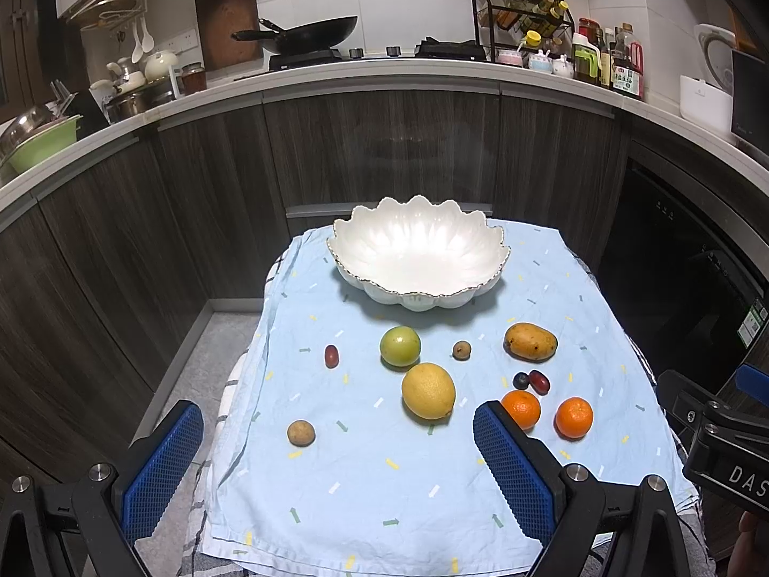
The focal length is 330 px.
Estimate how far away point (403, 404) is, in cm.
35.2
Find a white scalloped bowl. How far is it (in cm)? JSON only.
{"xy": [420, 256], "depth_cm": 55.8}
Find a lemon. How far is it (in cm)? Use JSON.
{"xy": [426, 386], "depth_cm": 31.1}
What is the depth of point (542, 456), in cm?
7.0
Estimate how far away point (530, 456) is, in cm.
7.1
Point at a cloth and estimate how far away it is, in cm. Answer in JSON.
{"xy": [390, 497], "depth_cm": 27.2}
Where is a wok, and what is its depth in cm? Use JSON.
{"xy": [328, 32], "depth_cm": 71.9}
